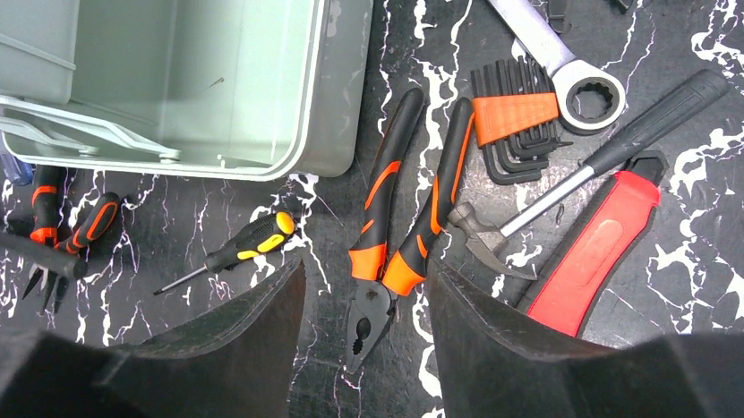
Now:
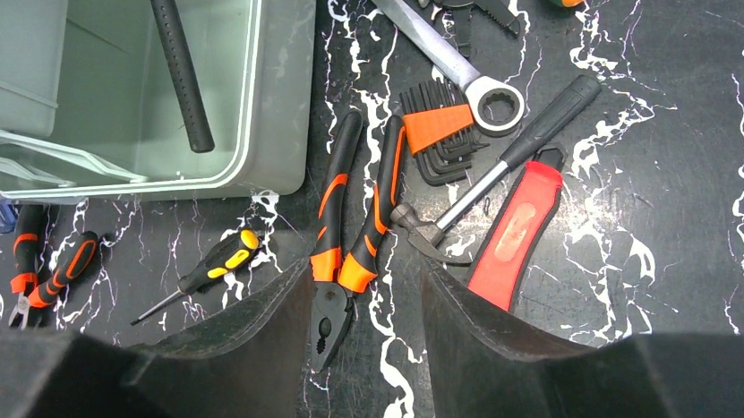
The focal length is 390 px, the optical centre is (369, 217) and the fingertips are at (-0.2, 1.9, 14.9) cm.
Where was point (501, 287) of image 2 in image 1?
[570, 313]
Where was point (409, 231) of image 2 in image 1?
[468, 235]
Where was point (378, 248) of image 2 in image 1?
[429, 249]
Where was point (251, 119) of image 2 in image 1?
[309, 110]
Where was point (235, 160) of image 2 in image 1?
[288, 156]
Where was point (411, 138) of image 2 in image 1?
[480, 126]
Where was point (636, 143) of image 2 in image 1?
out of view
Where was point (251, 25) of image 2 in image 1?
out of view
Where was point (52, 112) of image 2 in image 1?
[69, 75]
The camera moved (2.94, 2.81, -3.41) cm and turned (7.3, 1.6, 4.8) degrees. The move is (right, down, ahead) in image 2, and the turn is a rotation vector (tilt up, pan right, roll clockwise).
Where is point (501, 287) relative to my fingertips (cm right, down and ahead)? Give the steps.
Same point in image 1: (570, 313)
Lens distortion: small
With the camera's turn undone = (570, 313) rotated by (-7.3, -1.6, -4.8) degrees = (573, 348)
Disparity in x = 573 - 501 = 72 px
Pixels from centre = 573 - 369 = 204 px
Depth = (focal length · move right - pixels from centre · move ahead) / disparity = (390 · 2.94 - 204 · (-3.41)) / 72 = (1146.6 - (-695.64)) / 72 = 1842.24 / 72 = 25.6 cm
Right of the camera = (x - centre x) · depth / focal length = (501 - 369) · 25.6 / 390 = 8.7 cm
Down from the camera = (y - centre y) · depth / focal length = (287 - 217) · 25.6 / 390 = 4.6 cm
Offset = (right, down, depth) - fingertips = (8.7, 4.6, 25.6) - (-0.2, 1.9, 14.9) = (8.9, 2.7, 10.7) cm
Between the fingers? no
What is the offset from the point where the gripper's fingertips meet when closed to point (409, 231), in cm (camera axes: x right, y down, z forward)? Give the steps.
Same point in image 1: (468, 235)
Lens distortion: small
With the camera's turn undone = (468, 235) rotated by (-7.3, -1.6, -4.8) degrees = (461, 277)
Disparity in x = 461 - 409 = 52 px
Pixels from centre = 461 - 369 = 92 px
Depth = (focal length · move right - pixels from centre · move ahead) / disparity = (390 · 2.94 - 92 · (-3.41)) / 52 = (1146.6 - (-313.72)) / 52 = 1460.32 / 52 = 28.1 cm
Right of the camera = (x - centre x) · depth / focal length = (409 - 369) · 28.1 / 390 = 2.9 cm
Down from the camera = (y - centre y) · depth / focal length = (231 - 217) · 28.1 / 390 = 1.0 cm
Offset = (right, down, depth) - fingertips = (2.9, 1.0, 28.1) - (-0.2, 1.9, 14.9) = (3.1, -0.9, 13.2) cm
Between the fingers? no
